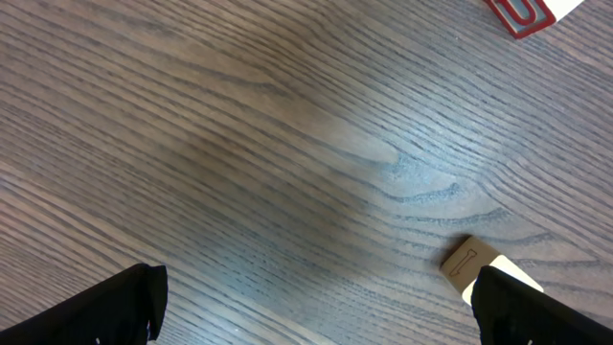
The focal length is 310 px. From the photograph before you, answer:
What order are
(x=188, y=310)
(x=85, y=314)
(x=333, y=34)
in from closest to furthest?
(x=85, y=314), (x=333, y=34), (x=188, y=310)

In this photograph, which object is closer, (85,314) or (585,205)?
(85,314)

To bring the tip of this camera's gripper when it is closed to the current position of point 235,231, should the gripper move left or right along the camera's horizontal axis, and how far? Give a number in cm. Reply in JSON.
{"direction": "left", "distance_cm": 4.2}

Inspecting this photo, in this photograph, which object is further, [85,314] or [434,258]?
[434,258]

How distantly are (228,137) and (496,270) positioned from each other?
0.14 meters

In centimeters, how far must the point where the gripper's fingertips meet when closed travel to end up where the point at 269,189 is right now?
9.0

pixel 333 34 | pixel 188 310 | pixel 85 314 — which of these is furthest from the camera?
pixel 188 310

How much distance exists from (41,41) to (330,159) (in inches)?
6.89

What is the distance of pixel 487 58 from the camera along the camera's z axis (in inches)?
6.54

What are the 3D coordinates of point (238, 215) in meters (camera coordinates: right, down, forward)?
(-0.041, 0.024, 0.181)

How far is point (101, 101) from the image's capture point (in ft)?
0.58

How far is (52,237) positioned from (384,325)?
0.21 meters

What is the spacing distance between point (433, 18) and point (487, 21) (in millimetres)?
28

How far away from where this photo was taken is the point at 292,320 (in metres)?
0.19

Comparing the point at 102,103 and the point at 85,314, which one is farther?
the point at 102,103

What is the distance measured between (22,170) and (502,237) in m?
0.28

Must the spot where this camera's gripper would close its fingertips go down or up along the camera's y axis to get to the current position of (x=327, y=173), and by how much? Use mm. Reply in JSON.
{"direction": "up", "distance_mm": 33}

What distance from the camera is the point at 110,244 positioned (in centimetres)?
18.7

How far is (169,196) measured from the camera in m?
0.18

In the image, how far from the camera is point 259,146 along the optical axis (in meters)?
0.18

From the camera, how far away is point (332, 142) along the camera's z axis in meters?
0.17

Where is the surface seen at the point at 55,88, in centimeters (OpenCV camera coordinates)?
(-14.4, -4.8, 17.6)

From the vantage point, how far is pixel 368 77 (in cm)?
16.9

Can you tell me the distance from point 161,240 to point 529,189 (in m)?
0.21

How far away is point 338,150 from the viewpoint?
0.573ft

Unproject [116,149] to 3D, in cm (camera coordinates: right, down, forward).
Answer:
(-11.1, -1.4, 17.9)

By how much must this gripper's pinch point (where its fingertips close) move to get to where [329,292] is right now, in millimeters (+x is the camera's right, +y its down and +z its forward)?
(14, 38, 91)
